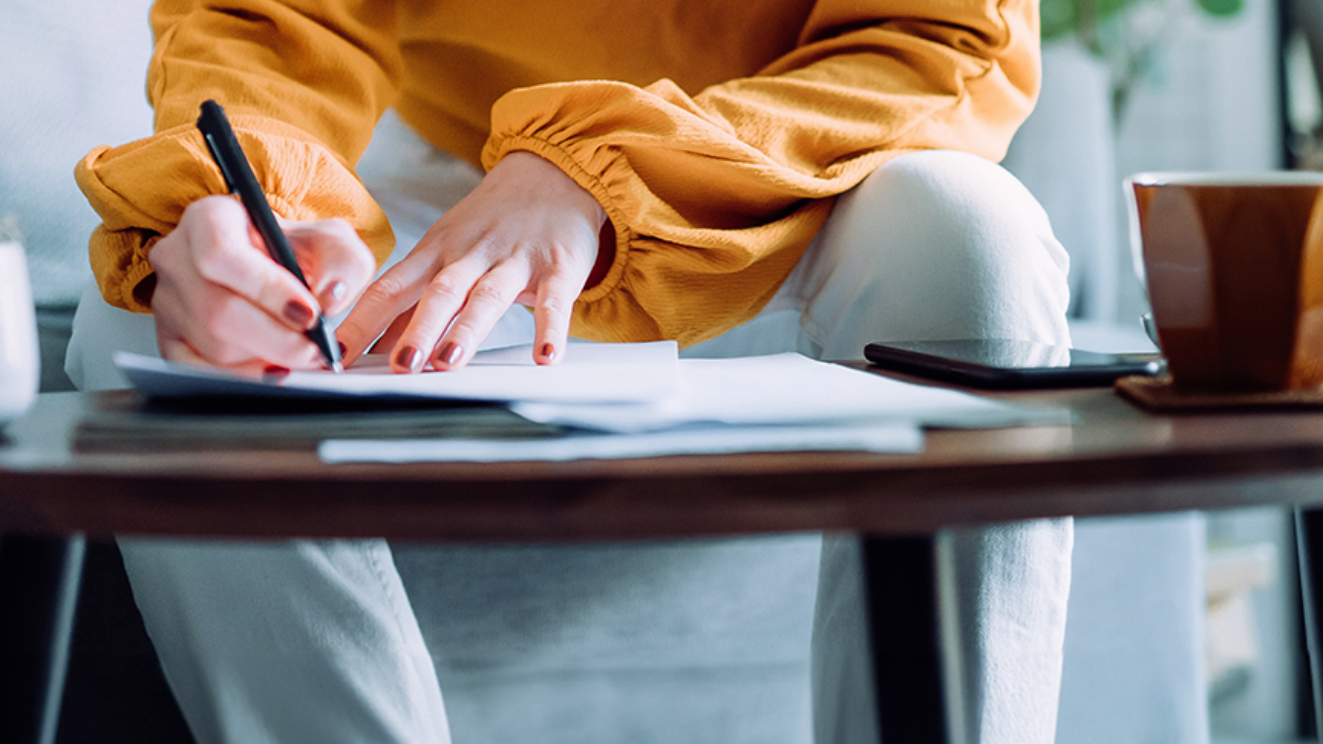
depth to the black pen @ column 259, row 210: 1030 mm
the cork coaster @ column 1254, row 401 depth value: 924 mm
the black smartphone @ column 1011, row 363 range from camera: 1026 mm
the spot at pixel column 97, row 68 camera distance: 2146 mm
the spot at pixel column 627, row 192 distance from lens: 1172 mm
distance camera to the spot at pixel column 986, row 32: 1400 mm
measured depth of the spot at pixel column 259, row 274: 1022 mm
